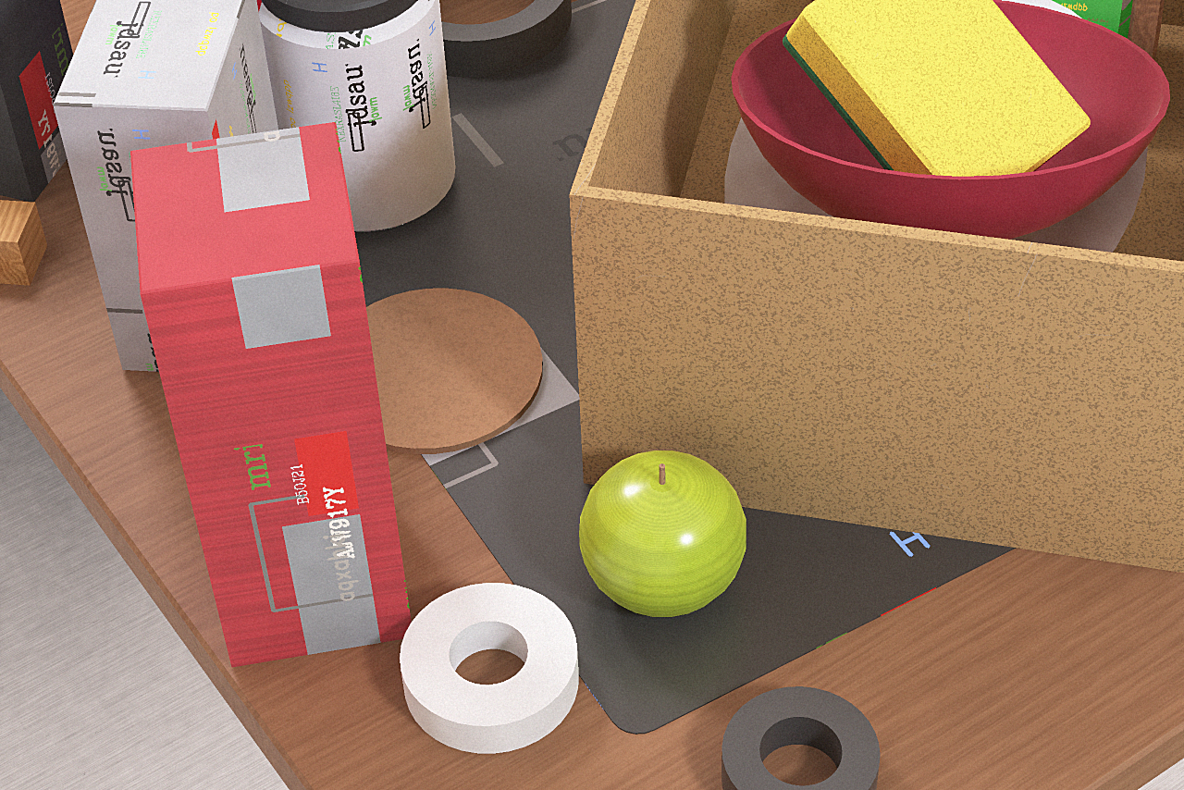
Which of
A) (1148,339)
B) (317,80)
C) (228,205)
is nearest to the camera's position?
(228,205)

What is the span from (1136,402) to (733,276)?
0.166 meters

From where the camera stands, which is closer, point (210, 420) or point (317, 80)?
point (210, 420)

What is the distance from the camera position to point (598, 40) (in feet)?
3.961

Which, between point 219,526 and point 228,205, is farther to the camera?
point 219,526

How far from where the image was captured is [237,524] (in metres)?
0.865

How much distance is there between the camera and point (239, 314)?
0.787 meters

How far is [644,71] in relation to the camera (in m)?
0.960

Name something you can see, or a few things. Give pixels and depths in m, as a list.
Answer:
- coaster (450,368): 1.036 m

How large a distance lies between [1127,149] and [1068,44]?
130 mm

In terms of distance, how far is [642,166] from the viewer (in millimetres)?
990

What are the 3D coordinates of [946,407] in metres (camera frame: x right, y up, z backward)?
(0.143, -0.005, -0.907)

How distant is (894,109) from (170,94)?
0.996 feet

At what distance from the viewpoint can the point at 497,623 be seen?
0.917 meters

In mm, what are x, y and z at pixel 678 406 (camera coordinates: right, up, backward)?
(36, -5, -941)

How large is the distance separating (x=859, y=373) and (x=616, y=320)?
0.101m

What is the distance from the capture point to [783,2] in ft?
4.005

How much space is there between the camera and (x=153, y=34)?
96.0cm
